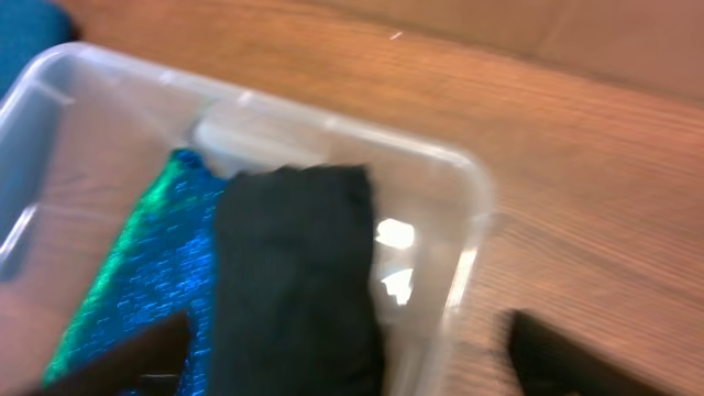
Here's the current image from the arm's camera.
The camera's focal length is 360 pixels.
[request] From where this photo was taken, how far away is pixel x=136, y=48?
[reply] around 38.4 centimetres
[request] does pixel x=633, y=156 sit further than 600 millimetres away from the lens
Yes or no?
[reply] no
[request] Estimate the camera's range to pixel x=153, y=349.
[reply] around 7.2 centimetres
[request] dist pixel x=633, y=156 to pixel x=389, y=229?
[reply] around 21.9 centimetres
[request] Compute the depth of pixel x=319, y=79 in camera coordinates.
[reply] around 35.3 centimetres
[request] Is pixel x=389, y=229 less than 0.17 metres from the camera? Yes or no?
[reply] no
